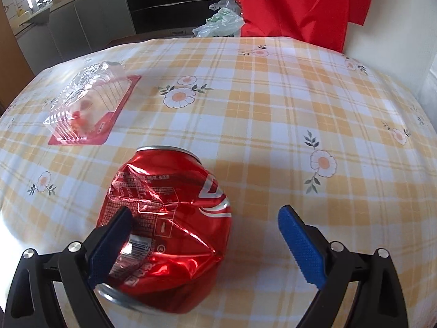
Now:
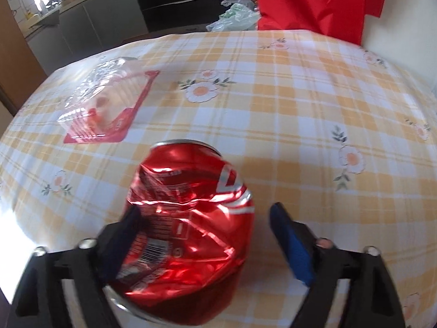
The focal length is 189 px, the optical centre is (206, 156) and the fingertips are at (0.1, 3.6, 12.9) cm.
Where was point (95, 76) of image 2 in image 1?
[80, 79]
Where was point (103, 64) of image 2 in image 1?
[88, 68]
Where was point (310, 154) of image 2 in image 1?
[281, 158]
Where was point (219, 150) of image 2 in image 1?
[198, 156]
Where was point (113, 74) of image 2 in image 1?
[96, 79]
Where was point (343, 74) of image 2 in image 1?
[321, 81]
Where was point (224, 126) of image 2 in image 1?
[199, 131]
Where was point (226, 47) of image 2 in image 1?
[207, 54]
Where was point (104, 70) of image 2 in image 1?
[89, 74]
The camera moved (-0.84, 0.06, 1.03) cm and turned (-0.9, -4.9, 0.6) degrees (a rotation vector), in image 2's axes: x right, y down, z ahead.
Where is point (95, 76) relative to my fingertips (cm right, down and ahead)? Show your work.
In image 1: (80, 79)
Lens distortion: too large to triangulate
Depth ~ 21.5 cm
Right of the camera ~ -15.7 cm
Down from the camera ~ -11.3 cm
From the fingertips = (right, down, depth) - fingertips = (-15.7, -11.3, 21.5) - (0.1, 3.6, 12.9) = (-15.8, -14.9, 8.6) cm
Would closing now pinch that exact spot? no
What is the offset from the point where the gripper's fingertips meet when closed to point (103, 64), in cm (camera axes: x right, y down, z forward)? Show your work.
In image 1: (88, 68)
Lens distortion: too large to triangulate
Depth ~ 22.6 cm
Right of the camera ~ -15.3 cm
Down from the camera ~ -13.6 cm
From the fingertips = (right, down, depth) - fingertips = (-15.3, -13.6, 22.6) - (0.1, 3.6, 12.9) = (-15.4, -17.2, 9.7) cm
Would closing now pinch that exact spot? no
